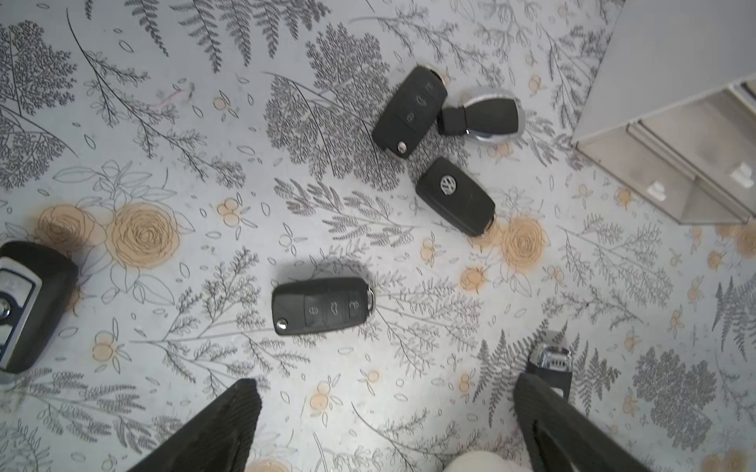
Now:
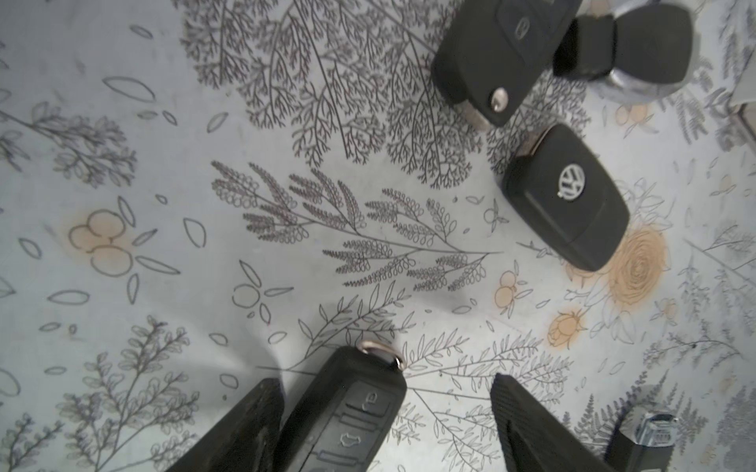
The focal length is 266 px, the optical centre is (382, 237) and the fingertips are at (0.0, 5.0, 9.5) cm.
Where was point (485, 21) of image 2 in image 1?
[391, 115]
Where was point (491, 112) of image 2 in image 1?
[399, 153]
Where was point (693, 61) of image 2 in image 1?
[523, 122]
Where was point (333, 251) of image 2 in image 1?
[327, 221]
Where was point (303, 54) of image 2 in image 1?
[314, 133]
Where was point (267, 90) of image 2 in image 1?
[299, 148]
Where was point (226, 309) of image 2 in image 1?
[276, 246]
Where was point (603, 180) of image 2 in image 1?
[469, 184]
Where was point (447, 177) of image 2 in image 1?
[386, 185]
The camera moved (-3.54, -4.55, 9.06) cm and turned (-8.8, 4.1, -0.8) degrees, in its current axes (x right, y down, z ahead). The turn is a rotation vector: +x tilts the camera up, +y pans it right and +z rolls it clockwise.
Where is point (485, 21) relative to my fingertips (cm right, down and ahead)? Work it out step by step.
In image 1: (391, 115)
Lens distortion: small
Corrected for the turn = (391, 115) rotated by (8.8, -4.1, 0.8) degrees = (374, 61)
Shift in x = 374 - 485 = -111 px
Pixels from centre = 374 - 382 = -8 px
Depth = (focal length × move right - pixels from centre × move ahead) / shift = (266 × (-3.54) - (-8) × 9.06) / (-111) = (-941.64 - (-72.48)) / (-111) = -869.16 / (-111) = 7.8 cm
Right of the camera ≈ 3.0 cm
Down from the camera ≈ -6.0 cm
From the fingertips = (right, down, depth) - fingertips = (3.0, -6.0, 7.8) - (0.0, 5.0, 9.5) = (3.0, -11.0, -1.7) cm
If I closed now, would that point be between the fingertips? no
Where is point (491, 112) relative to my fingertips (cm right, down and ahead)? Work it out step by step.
In image 1: (399, 153)
Lens distortion: small
Corrected for the turn = (399, 153) rotated by (8.8, -4.1, 0.8) degrees = (382, 106)
Shift in x = 382 - 491 = -109 px
Pixels from centre = 382 - 382 = 0 px
Depth = (focal length × move right - pixels from centre × move ahead) / shift = (266 × (-3.54) - 0 × 9.06) / (-109) = (-941.64 - 0) / (-109) = -941.64 / (-109) = 8.6 cm
Right of the camera ≈ 3.5 cm
Down from the camera ≈ -3.8 cm
From the fingertips = (right, down, depth) - fingertips = (3.5, -3.8, 8.6) - (0.0, 5.0, 9.5) = (3.5, -8.8, -0.9) cm
If I closed now, would that point be between the fingertips? no
